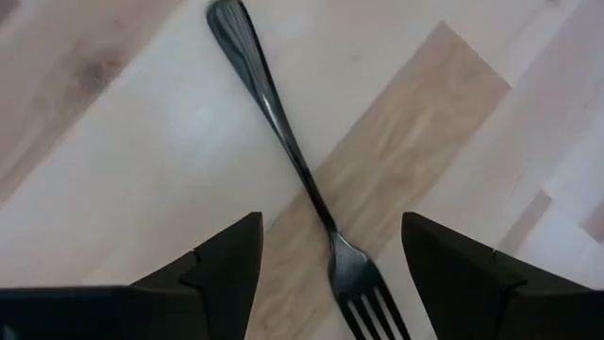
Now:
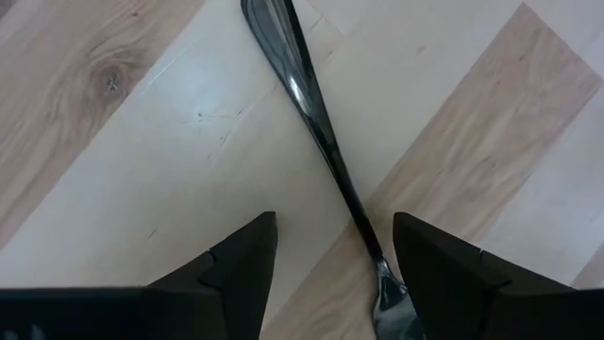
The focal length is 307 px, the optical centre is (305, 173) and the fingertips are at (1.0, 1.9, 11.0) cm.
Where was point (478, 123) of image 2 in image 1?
[403, 119]
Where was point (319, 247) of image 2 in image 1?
[272, 213]
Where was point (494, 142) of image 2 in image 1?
[417, 135]
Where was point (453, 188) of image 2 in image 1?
[382, 173]
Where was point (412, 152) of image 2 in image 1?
[347, 141]
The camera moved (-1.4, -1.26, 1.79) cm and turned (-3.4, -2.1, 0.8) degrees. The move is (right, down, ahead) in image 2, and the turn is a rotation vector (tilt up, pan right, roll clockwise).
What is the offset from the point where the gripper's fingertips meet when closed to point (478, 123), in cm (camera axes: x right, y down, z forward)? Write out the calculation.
In image 1: (403, 119)
Lens distortion: small
Corrected for the turn = (403, 119) rotated by (3.4, 2.1, -0.8) degrees = (416, 98)
Shift in x = 416 - 478 = -62 px
Pixels from centre = 416 - 305 = 111 px
Depth = (focal length × move right - pixels from centre × move ahead) / shift = (307 × (-1.4) - 111 × 1.79) / (-62) = (-429.8 - 198.69) / (-62) = -628.49 / (-62) = 10.1 cm
Right of the camera = (x - centre x) × depth / focal length = (478 - 305) × 10.1 / 307 = 5.7 cm
Down from the camera = (y - centre y) × depth / focal length = (123 - 173) × 10.1 / 307 = -1.6 cm
Offset = (right, down, depth) - fingertips = (5.7, -1.6, 10.1) - (1.0, 1.9, 11.0) = (4.7, -3.5, -0.9) cm
Would the fingertips close on that exact spot? no
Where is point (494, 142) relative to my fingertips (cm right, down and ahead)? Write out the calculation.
In image 1: (417, 135)
Lens distortion: small
Corrected for the turn = (417, 135) rotated by (3.4, 2.1, -0.8) degrees = (430, 114)
Shift in x = 430 - 494 = -64 px
Pixels from centre = 430 - 305 = 125 px
Depth = (focal length × move right - pixels from centre × move ahead) / shift = (307 × (-1.4) - 125 × 1.79) / (-64) = (-429.8 - 223.75) / (-64) = -653.55 / (-64) = 10.2 cm
Right of the camera = (x - centre x) × depth / focal length = (494 - 305) × 10.2 / 307 = 6.3 cm
Down from the camera = (y - centre y) × depth / focal length = (142 - 173) × 10.2 / 307 = -1.0 cm
Offset = (right, down, depth) - fingertips = (6.3, -1.0, 10.2) - (1.0, 1.9, 11.0) = (5.3, -2.9, -0.8) cm
Would the fingertips close on that exact spot? no
